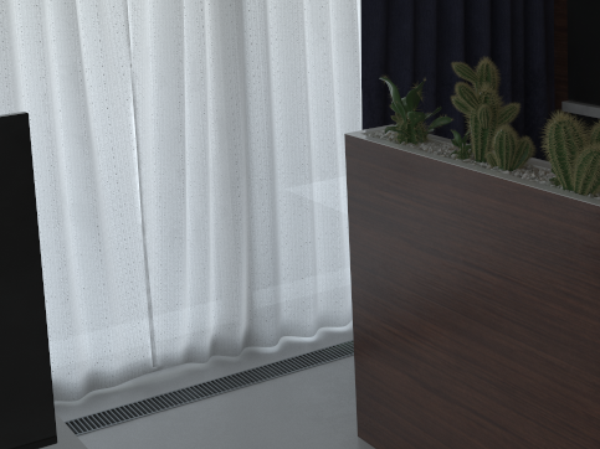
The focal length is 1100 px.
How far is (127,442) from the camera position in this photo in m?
3.56

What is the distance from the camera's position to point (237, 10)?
3.77 metres

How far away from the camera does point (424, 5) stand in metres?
4.18

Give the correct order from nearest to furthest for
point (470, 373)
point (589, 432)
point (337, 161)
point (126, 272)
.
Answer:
point (589, 432) → point (470, 373) → point (126, 272) → point (337, 161)

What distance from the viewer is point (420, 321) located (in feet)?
10.4

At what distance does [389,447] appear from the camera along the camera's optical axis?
3431mm

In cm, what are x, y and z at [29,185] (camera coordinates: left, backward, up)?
(54, -216, 7)

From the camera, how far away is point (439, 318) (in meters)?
3.09

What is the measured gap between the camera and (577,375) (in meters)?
2.69

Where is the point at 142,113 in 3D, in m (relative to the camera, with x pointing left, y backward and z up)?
(0.54, -3.71, 0.37)

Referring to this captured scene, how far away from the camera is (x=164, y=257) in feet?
12.8

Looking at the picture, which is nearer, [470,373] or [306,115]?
[470,373]

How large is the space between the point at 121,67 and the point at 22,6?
1.30 ft

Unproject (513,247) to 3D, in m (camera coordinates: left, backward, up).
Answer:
(-0.51, -2.77, -0.05)

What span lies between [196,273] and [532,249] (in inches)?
61.9

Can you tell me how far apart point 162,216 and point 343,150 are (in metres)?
0.79

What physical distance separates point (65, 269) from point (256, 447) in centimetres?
85

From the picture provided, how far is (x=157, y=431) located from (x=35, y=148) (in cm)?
99

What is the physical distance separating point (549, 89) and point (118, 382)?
2.14 meters

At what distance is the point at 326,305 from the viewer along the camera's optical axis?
435cm

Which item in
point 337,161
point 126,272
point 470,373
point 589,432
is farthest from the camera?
point 337,161

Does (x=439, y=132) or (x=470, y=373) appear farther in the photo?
(x=439, y=132)

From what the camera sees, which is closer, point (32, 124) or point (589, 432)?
point (589, 432)
